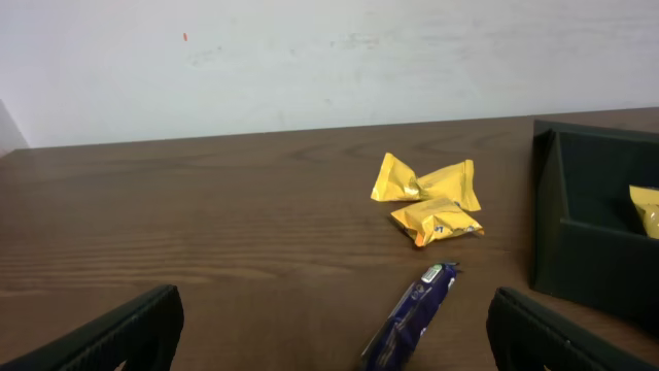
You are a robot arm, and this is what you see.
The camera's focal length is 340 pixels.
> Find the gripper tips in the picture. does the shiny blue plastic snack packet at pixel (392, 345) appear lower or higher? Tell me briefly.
In the picture, the shiny blue plastic snack packet at pixel (392, 345) appears lower than the gripper tips.
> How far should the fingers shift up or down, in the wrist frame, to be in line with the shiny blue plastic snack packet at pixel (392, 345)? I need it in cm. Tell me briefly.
Roughly 11.6 cm down.
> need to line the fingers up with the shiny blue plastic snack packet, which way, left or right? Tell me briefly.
My answer: right.
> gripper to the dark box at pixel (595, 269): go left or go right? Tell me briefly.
Should be right.
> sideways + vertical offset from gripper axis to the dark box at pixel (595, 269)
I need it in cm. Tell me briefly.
Move the gripper 19.7 cm right and 9.1 cm down.
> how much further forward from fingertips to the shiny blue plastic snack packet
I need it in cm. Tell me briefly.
Around 7.8 cm forward.
